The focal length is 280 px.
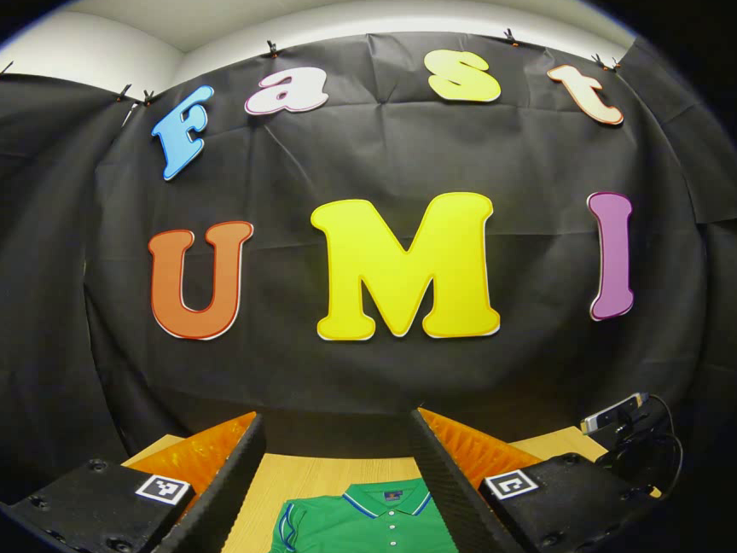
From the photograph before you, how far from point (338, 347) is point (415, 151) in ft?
1.387

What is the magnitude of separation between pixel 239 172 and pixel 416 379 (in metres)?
0.570

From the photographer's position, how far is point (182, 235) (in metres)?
0.477

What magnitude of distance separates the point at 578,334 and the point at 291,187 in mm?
679

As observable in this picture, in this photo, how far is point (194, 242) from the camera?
18.79 inches

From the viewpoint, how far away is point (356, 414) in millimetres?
458

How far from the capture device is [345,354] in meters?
0.460

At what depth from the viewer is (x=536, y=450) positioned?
376 mm

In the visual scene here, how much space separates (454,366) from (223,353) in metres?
0.444

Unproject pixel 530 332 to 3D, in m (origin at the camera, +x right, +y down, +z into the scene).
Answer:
(0.309, 0.117, 0.445)

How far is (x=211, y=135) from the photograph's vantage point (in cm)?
47.0

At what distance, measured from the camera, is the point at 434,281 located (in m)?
0.447

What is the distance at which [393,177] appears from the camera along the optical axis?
447 mm

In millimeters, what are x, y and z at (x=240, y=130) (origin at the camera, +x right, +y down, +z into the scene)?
(-272, -366, 471)

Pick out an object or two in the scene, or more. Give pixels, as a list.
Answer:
- shirt (369, 538)
